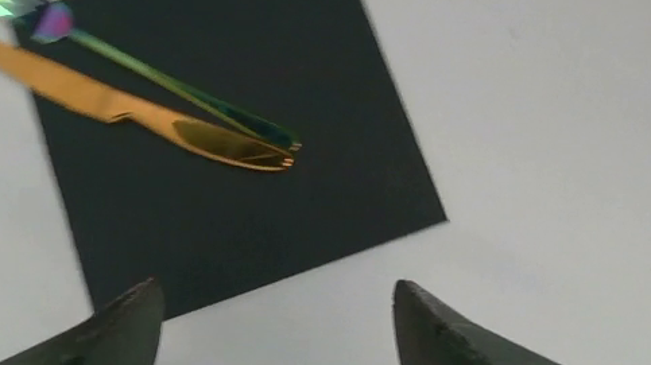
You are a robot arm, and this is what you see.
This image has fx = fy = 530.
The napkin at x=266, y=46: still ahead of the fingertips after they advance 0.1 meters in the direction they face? Yep.
